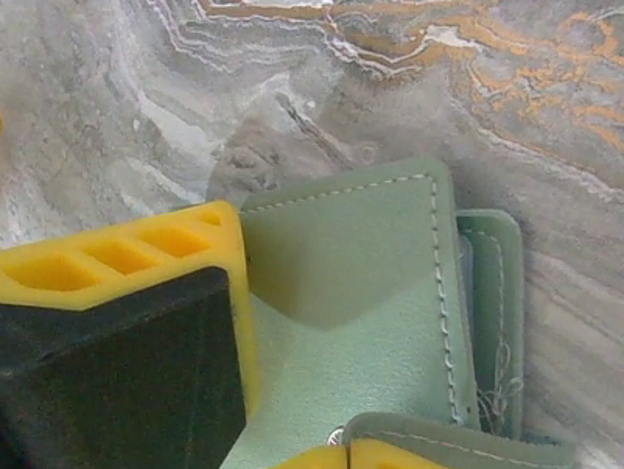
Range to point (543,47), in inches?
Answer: The camera is 4.1 in from point (543,47).
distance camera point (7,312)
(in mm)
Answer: It's about 75 mm away.
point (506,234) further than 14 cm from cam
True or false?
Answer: False.
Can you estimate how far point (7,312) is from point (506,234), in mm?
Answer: Roughly 79 mm in a straight line.
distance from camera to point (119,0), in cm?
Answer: Depth: 15.8 cm.
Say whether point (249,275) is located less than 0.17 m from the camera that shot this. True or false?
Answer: True.
